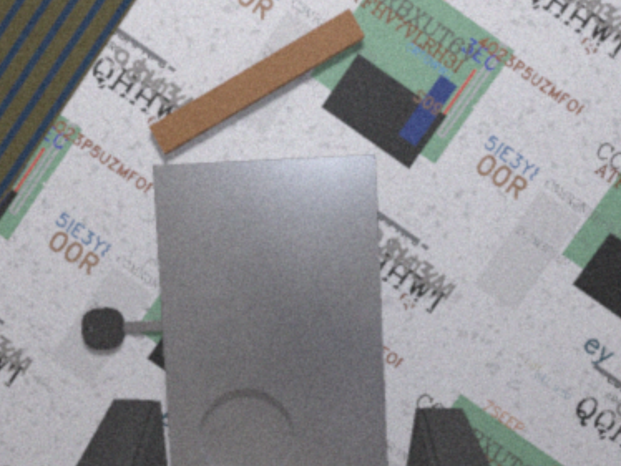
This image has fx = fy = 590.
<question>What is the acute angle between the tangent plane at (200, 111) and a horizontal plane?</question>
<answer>Around 0 deg</answer>
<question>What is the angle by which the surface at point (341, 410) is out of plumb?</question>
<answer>Around 90 deg</answer>
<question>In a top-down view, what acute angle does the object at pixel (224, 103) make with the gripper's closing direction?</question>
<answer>Around 32 deg</answer>
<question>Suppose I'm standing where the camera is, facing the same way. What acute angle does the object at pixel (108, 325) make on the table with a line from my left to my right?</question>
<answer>Around 3 deg</answer>
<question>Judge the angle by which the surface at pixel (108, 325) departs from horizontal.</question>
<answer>Around 0 deg</answer>
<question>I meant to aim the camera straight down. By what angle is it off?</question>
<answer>Around 3 deg</answer>
